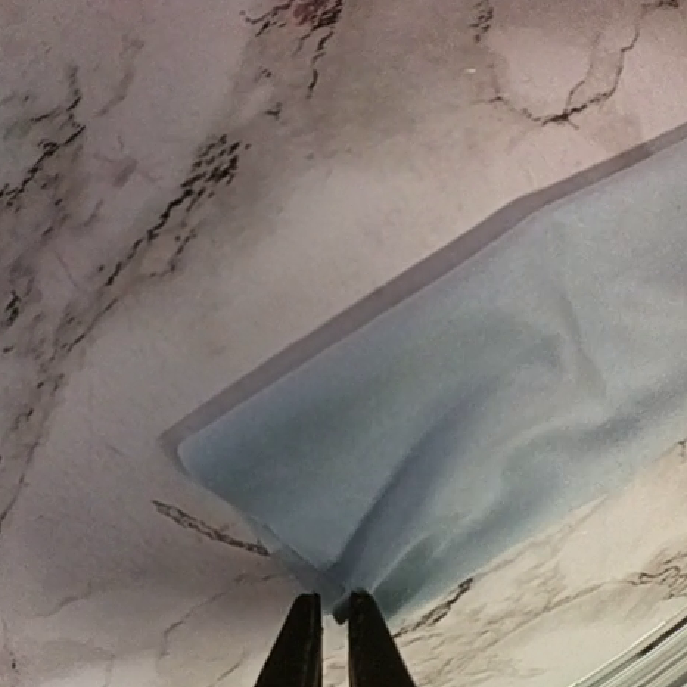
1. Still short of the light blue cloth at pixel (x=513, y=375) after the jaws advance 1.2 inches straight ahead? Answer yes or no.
no
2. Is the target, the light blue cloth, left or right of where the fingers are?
right
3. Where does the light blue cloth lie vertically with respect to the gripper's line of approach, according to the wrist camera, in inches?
up by 1.9
